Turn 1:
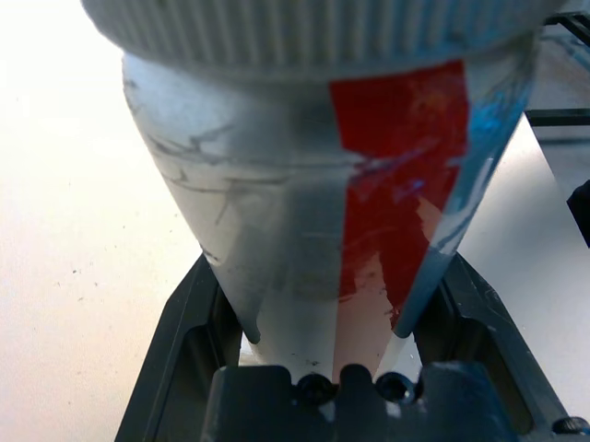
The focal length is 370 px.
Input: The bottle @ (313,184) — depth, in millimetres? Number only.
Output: 50
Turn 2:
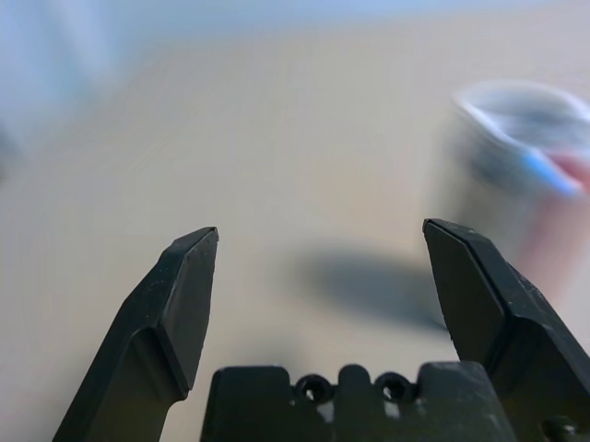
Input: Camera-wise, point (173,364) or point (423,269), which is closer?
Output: point (173,364)
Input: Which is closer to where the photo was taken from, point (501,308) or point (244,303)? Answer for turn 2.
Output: point (501,308)
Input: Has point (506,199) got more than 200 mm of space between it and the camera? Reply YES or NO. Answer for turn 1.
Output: YES
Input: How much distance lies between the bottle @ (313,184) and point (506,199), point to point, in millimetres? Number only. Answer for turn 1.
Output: 291
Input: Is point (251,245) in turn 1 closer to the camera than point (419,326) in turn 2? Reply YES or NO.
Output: YES
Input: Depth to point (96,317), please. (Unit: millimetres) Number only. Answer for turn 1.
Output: 216
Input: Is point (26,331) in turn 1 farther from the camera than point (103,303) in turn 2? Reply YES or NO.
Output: NO
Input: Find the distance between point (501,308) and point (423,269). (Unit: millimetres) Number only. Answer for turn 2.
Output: 185
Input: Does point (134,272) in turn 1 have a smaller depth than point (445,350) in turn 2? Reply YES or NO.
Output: NO
